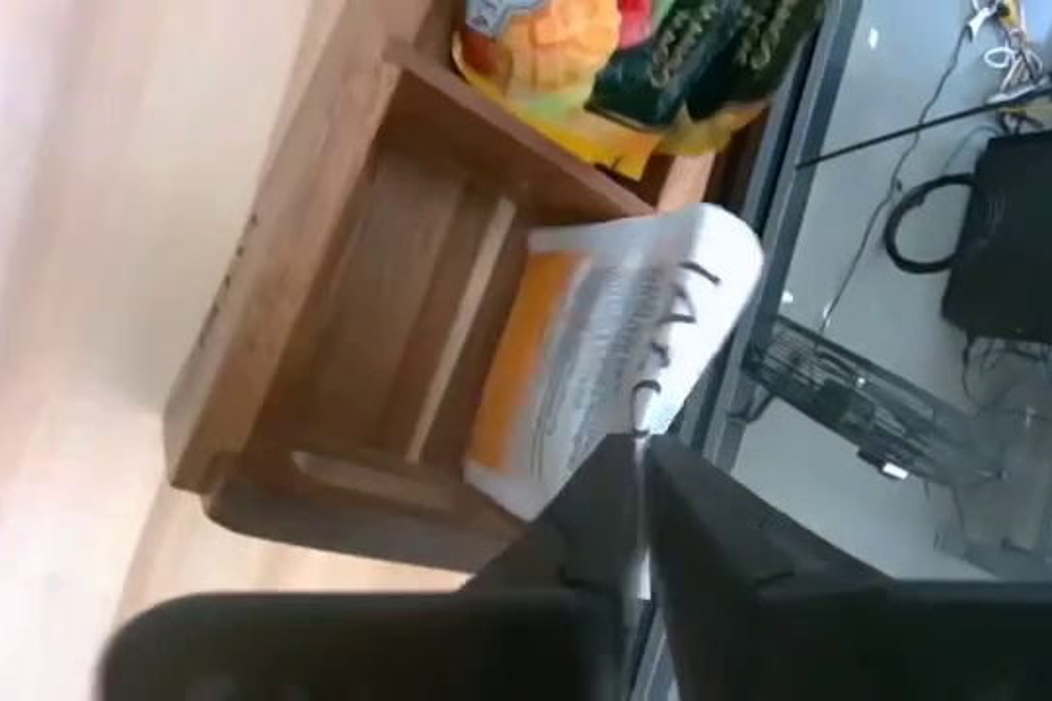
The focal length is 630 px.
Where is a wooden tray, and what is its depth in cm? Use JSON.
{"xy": [328, 388], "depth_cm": 14.8}
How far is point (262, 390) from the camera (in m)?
0.104
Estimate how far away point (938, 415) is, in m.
1.126
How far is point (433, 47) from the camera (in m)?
0.151
